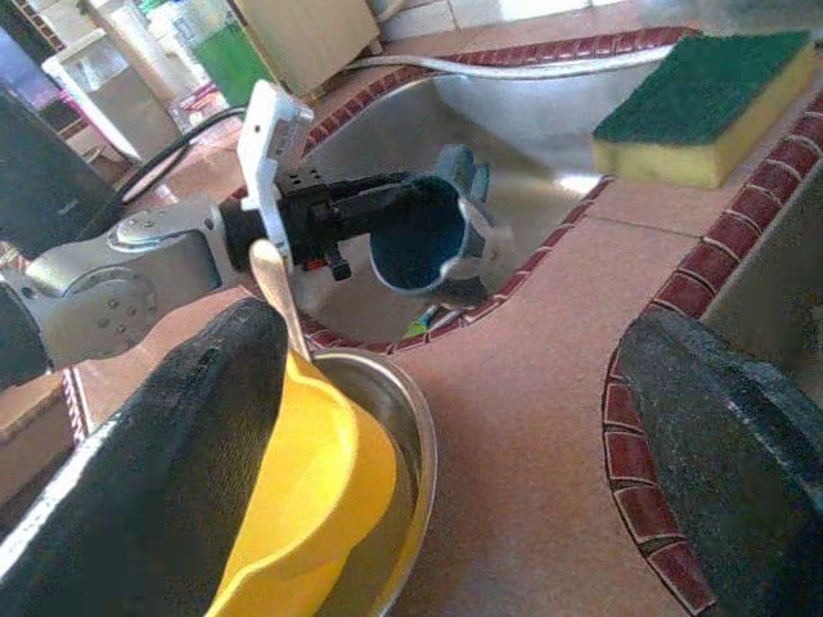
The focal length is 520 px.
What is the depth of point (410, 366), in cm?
24.9
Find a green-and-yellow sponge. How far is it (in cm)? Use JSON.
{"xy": [692, 121], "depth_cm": 24.6}
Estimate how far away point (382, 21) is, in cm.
69.9
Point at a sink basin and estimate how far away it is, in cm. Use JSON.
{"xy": [530, 129], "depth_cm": 52.9}
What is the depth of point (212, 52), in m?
0.546
